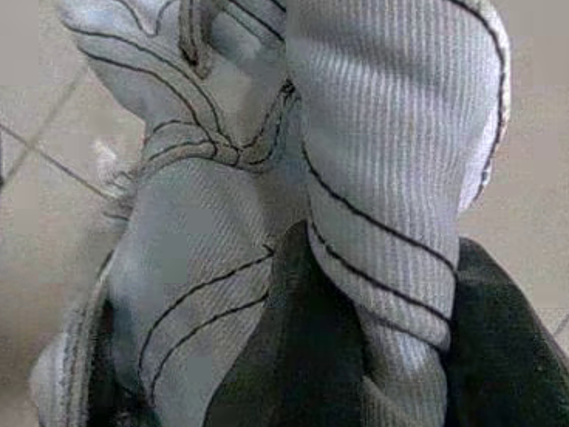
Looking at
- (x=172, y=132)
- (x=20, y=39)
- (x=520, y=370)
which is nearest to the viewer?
(x=520, y=370)

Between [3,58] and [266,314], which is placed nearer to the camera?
[266,314]

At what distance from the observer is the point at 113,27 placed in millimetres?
159

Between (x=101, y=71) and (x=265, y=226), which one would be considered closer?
(x=265, y=226)

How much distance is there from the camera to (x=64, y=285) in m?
0.66

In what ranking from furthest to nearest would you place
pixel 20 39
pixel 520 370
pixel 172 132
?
1. pixel 20 39
2. pixel 172 132
3. pixel 520 370

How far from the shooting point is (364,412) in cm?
6.1

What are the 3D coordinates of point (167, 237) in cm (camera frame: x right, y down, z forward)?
(-2.0, 0.4, 11.0)

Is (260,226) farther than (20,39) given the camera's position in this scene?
No

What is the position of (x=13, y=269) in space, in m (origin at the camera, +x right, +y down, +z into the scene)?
(-0.272, 0.056, 0.655)

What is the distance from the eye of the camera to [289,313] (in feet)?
0.21

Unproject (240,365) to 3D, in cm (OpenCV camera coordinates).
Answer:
(-0.4, 1.5, 6.3)

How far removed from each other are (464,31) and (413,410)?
0.04 metres

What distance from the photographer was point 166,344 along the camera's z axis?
101mm

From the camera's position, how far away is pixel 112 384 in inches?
4.41

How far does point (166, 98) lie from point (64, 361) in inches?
2.38

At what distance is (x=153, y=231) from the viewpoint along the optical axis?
0.11 meters

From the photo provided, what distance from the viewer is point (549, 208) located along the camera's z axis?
0.69m

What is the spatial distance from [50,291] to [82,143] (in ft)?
0.52

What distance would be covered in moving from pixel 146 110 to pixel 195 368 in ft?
0.25

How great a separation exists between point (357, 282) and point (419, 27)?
26mm

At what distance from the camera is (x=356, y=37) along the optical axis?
6.2 cm
